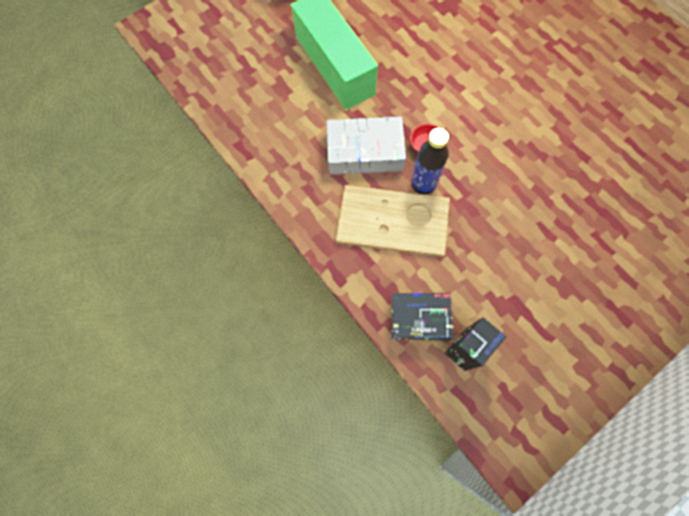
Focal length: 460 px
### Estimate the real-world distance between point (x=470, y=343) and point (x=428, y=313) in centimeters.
11.8 cm.

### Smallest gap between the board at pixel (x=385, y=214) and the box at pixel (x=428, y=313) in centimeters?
8.2 cm.

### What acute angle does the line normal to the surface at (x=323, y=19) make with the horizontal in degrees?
90 deg.

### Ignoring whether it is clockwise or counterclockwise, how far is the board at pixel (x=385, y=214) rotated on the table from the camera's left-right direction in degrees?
8 deg.

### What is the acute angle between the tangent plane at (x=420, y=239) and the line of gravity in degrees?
90 deg.

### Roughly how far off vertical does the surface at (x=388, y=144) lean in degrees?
90 deg.

